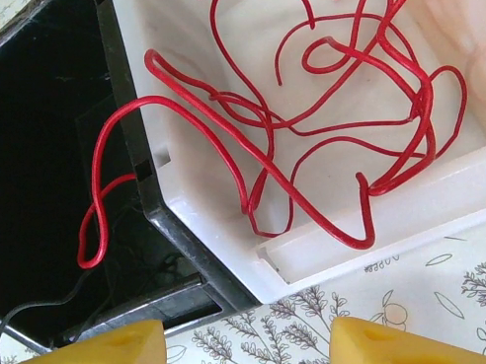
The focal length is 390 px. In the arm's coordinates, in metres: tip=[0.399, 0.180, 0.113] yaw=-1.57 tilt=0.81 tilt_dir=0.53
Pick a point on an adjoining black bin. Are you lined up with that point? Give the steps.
Adjoining black bin: pixel (37, 94)
Where the gripper would land, going straight down: (344, 309)
Gap right in the image ≈ -0.172 m
Gap up in the image ≈ 0.132 m
Image right, in the arm's axes = (cos(yaw), sin(yaw)) = (cos(-1.57), sin(-1.57)) = (0.001, -1.000)
Image up, in the arm's axes = (-sin(yaw), cos(yaw)) = (1.000, 0.001)
Move = gap right × image right + gap up × image up = -0.172 × (0.001, -1.000) + 0.132 × (1.000, 0.001) = (0.132, 0.172) m
Goal = tip + move = (0.399, 0.180) + (0.132, 0.172) = (0.531, 0.352) m
Distance to move = √(0.132² + 0.172²) = 0.217 m
Lined up (within 0.02 m)? 0.217 ≥ 0.02, so no
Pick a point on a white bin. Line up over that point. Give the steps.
White bin: pixel (478, 15)
Where the gripper would land, going straight down: (344, 309)
Gap right in the image ≈ 0.063 m
Gap up in the image ≈ 0.089 m
Image right, in the arm's axes = (cos(yaw), sin(yaw)) = (cos(-1.57), sin(-1.57)) = (0.001, -1.000)
Image up, in the arm's axes = (-sin(yaw), cos(yaw)) = (1.000, 0.001)
Move = gap right × image right + gap up × image up = 0.063 × (0.001, -1.000) + 0.089 × (1.000, 0.001) = (0.089, -0.063) m
Goal = tip + move = (0.399, 0.180) + (0.089, -0.063) = (0.488, 0.117) m
Distance to move = √(0.089² + (-0.063)²) = 0.109 m
Lined up before moving (within 0.02 m)? 0.109 ≥ 0.02, so no
